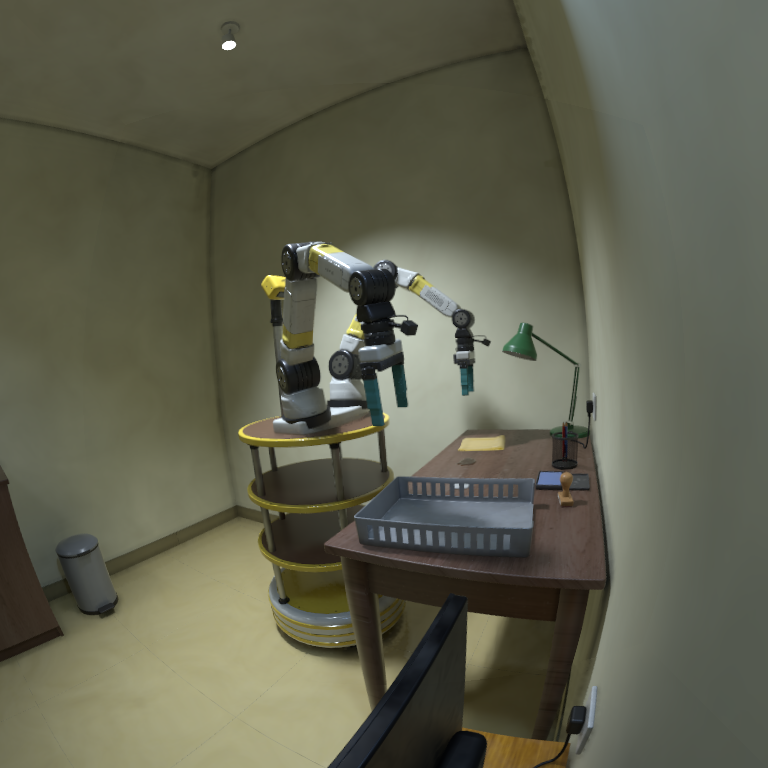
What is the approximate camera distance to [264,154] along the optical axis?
2.182 metres

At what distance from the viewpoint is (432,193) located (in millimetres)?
1715

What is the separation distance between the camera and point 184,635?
1.282m

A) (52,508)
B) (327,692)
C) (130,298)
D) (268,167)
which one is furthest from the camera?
(268,167)

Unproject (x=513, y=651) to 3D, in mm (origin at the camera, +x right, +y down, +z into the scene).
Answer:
(490, 1012, 1147)

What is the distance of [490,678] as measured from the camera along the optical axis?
103.0 centimetres

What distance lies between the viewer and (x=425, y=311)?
1.813 m

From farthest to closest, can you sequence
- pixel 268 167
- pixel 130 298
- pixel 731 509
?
pixel 268 167 > pixel 130 298 > pixel 731 509

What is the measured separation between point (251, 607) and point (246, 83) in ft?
8.899

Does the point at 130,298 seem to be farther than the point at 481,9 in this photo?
Yes

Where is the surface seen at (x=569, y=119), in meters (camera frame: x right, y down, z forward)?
(0.428, -0.610, 0.664)

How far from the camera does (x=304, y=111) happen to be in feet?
6.334

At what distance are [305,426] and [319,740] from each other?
104.2 cm

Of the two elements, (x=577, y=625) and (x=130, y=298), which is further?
(x=130, y=298)

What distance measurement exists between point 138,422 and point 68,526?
0.781 metres

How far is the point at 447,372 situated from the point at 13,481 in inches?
91.32

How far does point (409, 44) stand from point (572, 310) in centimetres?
154.6

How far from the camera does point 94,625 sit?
3.968ft

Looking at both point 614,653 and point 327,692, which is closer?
point 614,653

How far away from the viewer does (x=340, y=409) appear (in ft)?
4.546

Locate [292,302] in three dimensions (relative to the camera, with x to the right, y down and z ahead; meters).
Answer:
(-0.257, -0.229, 1.041)

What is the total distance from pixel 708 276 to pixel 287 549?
145.6 centimetres

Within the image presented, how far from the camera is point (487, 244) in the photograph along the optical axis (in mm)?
1631
